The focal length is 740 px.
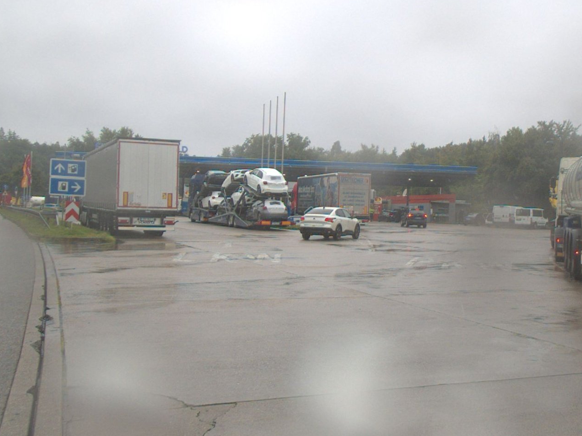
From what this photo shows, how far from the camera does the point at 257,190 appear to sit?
46.5m

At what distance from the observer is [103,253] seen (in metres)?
31.0

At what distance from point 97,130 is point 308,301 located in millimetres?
24264

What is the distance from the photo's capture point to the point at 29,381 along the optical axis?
6447mm

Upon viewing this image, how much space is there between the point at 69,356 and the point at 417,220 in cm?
5928

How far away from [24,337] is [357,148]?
1867 inches

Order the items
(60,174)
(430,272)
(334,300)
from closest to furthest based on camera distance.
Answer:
(334,300) < (430,272) < (60,174)

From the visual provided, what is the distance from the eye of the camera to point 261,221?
45.1m

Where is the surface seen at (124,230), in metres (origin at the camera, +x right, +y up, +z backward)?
(-6.88, -0.47, -31.33)

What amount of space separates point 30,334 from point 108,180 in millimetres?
25975

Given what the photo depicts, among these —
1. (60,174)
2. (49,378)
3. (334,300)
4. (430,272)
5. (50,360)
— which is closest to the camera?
(49,378)

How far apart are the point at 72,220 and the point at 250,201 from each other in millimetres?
19123

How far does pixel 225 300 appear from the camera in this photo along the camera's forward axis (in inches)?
462

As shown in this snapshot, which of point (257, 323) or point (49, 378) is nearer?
point (49, 378)

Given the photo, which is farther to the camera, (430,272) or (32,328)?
(430,272)

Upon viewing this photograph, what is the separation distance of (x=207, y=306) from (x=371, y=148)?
45057 millimetres

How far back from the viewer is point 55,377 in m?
6.56

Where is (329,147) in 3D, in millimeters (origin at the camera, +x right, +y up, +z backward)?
(2849, 4948, -54841)

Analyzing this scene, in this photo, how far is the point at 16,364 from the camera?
7087mm

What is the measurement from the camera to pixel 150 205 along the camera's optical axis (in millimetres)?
31560

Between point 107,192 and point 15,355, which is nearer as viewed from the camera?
point 15,355

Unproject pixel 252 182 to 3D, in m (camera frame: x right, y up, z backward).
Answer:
(-2.37, 2.11, -46.49)

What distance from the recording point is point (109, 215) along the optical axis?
3072cm
